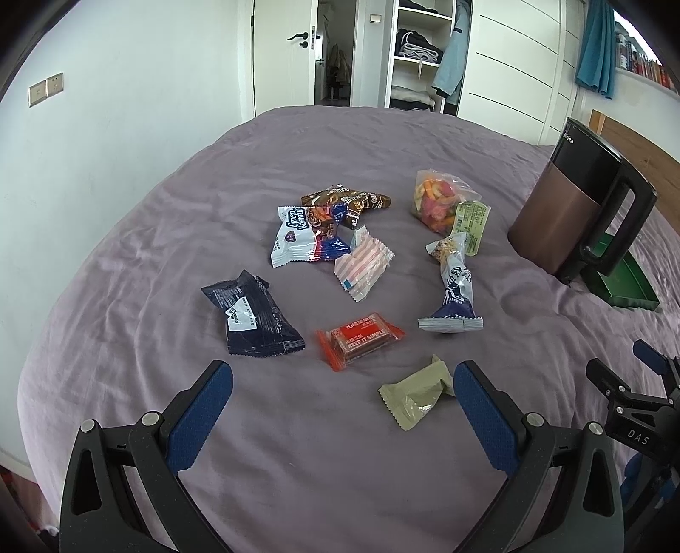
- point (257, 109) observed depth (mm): 1558
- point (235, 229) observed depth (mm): 276
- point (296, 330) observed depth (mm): 192
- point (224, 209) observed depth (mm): 306
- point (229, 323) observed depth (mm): 164
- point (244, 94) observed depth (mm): 1454
